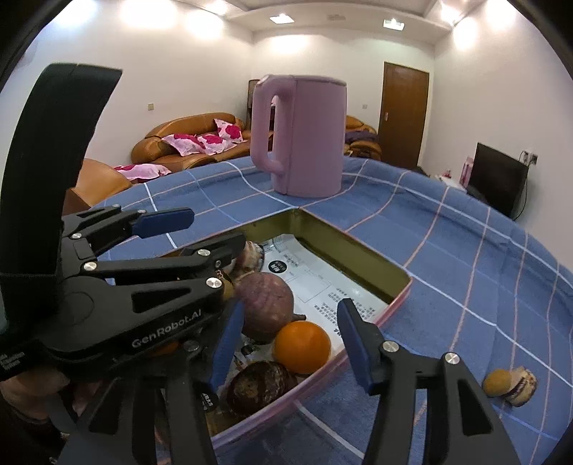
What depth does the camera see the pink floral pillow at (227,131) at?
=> 2631 mm.
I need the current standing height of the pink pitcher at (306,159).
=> 195 mm.
